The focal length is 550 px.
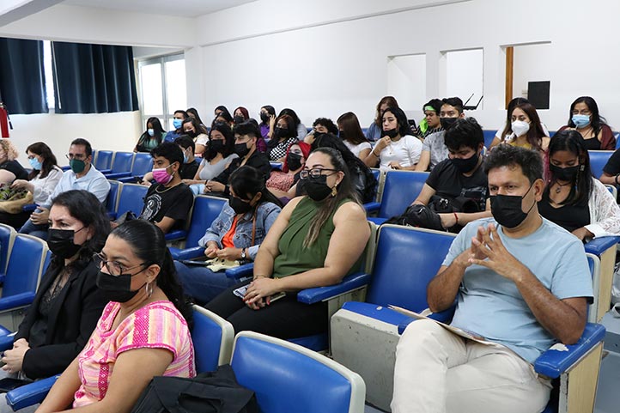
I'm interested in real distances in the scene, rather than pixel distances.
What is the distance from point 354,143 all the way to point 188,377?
359 centimetres

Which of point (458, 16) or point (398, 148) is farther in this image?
point (458, 16)

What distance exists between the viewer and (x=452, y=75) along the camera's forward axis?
840 cm

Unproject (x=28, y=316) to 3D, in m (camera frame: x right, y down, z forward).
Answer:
(-1.03, 0.40, 2.02)

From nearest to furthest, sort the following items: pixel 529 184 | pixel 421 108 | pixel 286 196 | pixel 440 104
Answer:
pixel 529 184 < pixel 286 196 < pixel 440 104 < pixel 421 108

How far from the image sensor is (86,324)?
5.83 ft

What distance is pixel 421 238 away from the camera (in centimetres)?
225

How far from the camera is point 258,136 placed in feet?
14.9

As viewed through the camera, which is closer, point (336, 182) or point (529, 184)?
point (529, 184)

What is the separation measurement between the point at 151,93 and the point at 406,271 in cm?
1018

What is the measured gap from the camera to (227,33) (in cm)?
936

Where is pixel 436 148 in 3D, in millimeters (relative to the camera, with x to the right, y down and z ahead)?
(983, -447, 4301)

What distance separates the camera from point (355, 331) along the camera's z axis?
2047 mm

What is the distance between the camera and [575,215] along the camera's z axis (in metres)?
2.54

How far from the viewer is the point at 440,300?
189cm

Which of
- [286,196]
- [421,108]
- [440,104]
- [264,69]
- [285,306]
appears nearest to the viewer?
[285,306]

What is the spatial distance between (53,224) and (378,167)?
3.01 m

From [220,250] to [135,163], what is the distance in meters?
3.86

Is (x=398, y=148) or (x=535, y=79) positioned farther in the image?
(x=535, y=79)

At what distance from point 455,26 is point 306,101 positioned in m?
2.69

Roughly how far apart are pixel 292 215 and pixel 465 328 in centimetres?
104

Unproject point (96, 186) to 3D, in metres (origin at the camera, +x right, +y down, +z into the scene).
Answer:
(-1.65, -0.15, 4.28)

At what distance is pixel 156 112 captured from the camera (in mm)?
11336
